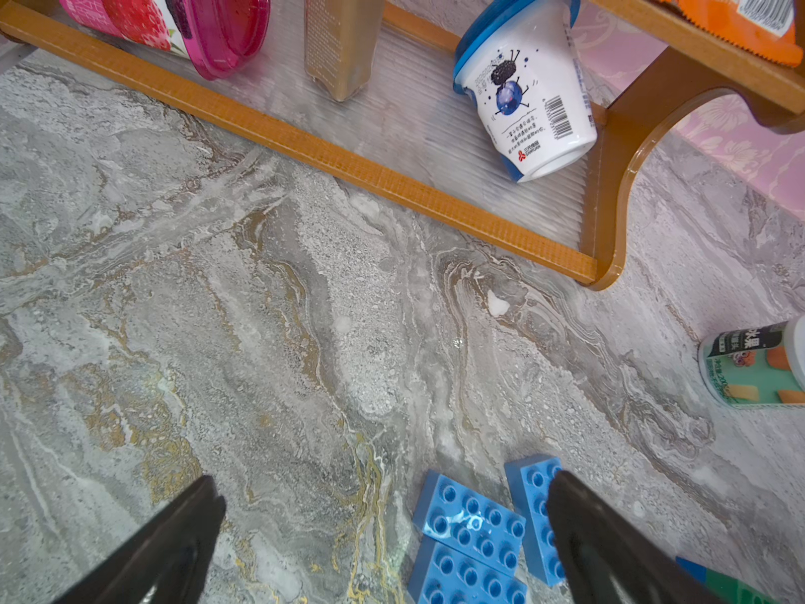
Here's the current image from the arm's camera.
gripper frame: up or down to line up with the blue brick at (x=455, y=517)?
down
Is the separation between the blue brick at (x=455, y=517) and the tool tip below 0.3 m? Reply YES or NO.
YES
